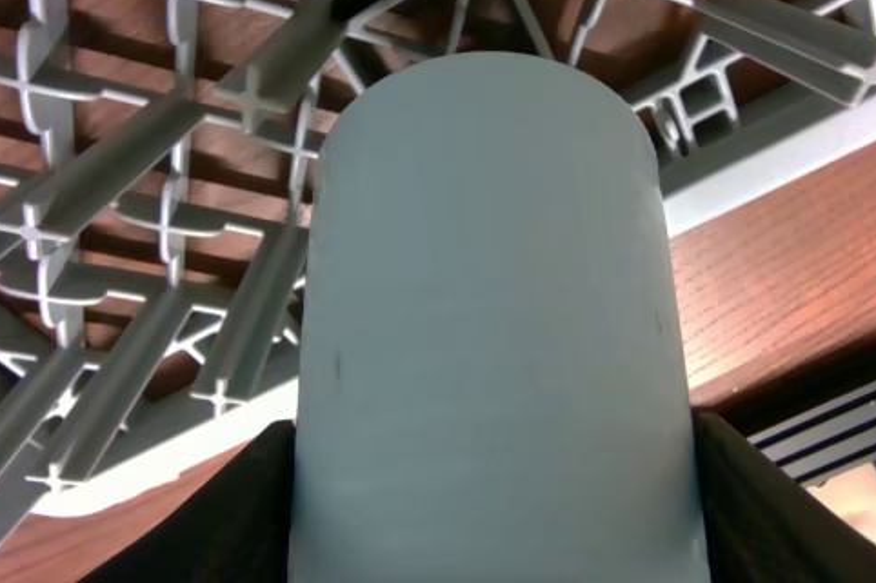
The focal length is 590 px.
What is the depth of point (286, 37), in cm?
12.9
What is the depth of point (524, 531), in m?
0.07
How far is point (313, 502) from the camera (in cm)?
7.9
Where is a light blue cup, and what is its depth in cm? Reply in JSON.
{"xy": [486, 240], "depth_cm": 8.1}
